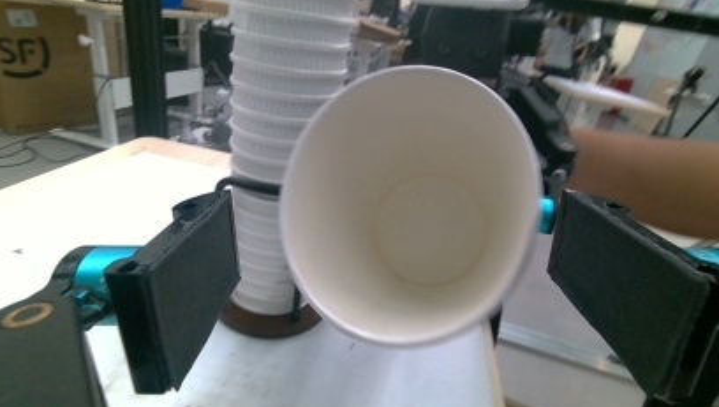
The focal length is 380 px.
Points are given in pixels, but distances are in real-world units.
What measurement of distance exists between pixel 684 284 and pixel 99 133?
261.1 cm

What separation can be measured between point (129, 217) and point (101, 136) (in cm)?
206.5

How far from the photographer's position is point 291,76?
232 millimetres

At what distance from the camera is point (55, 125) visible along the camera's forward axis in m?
2.15

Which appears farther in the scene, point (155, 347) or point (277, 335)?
point (277, 335)

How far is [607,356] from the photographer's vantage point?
3.875ft

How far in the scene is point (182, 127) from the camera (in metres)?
2.36

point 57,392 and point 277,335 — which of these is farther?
point 277,335

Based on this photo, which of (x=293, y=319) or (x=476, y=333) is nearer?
(x=293, y=319)

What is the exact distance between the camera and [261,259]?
286 mm

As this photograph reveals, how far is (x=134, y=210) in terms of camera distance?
44.1 cm

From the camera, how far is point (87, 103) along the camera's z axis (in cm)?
223.8

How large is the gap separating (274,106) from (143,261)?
189mm

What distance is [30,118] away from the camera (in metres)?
2.04

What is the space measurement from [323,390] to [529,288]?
142.3 centimetres

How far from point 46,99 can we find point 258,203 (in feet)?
8.20

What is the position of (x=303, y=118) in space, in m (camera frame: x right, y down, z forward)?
(-0.036, -0.054, 0.246)

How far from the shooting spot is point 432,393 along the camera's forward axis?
28.4 cm

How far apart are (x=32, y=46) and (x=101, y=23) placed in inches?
20.40

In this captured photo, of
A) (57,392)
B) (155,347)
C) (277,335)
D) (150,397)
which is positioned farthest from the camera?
(277,335)

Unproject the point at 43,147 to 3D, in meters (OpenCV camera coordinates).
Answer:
(-1.601, -0.286, 1.913)

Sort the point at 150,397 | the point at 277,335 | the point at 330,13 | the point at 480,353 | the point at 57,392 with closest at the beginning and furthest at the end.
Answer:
the point at 57,392, the point at 330,13, the point at 150,397, the point at 277,335, the point at 480,353

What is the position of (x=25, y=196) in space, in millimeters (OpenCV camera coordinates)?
(-381, -8, 432)
